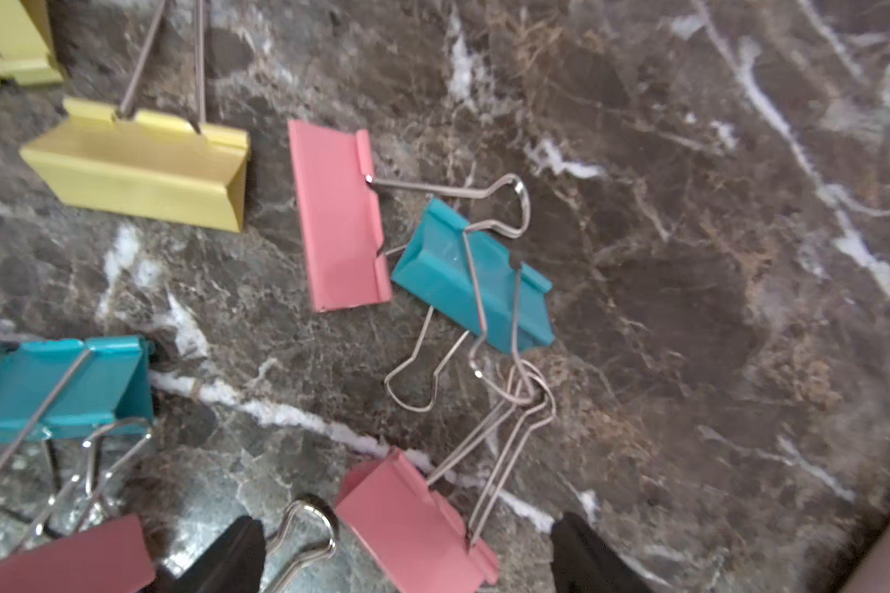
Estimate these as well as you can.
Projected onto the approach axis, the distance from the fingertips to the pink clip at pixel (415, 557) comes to 0.8 cm.
